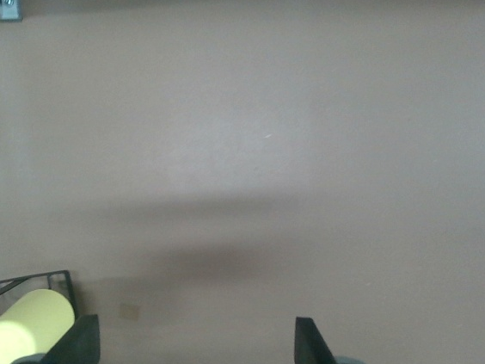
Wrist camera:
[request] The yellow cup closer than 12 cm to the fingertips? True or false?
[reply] false
